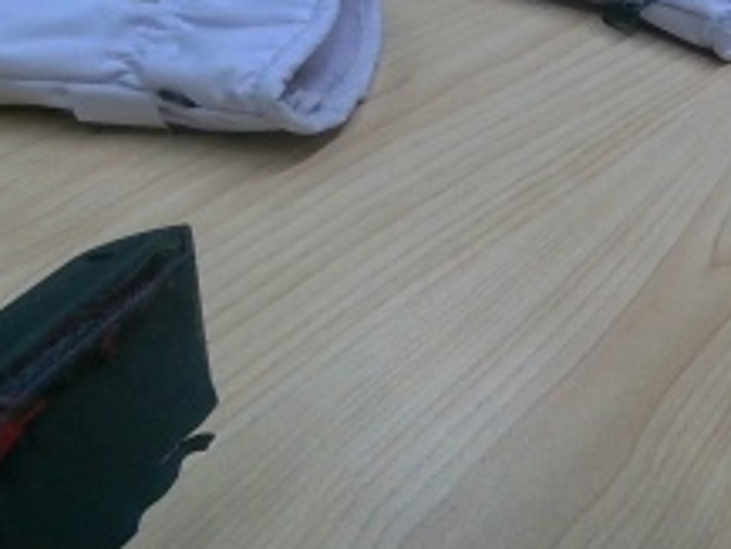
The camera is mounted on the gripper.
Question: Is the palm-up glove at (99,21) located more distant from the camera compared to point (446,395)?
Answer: yes

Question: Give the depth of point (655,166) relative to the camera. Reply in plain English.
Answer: 21.5 cm from the camera.

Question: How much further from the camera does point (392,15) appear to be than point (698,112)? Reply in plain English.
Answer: Around 6.6 cm, I think.

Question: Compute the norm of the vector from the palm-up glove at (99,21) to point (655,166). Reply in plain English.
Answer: roughly 17.5 cm

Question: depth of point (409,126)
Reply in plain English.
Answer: Approximately 23.8 cm.

